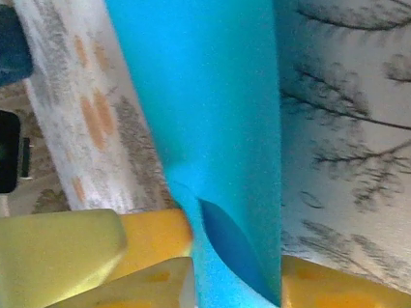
<question>how far is the paper at 197,44 in front of gripper along the direction its pointing
(Unit: metres)</question>
<answer>0.028 meters along the approach axis.</answer>
<question>If the end effector should aim straight at the paper at 197,44, what in-plane move is needed (metres)?</question>
<answer>Adjust 0.009 meters to the left and 0.051 meters up.</answer>
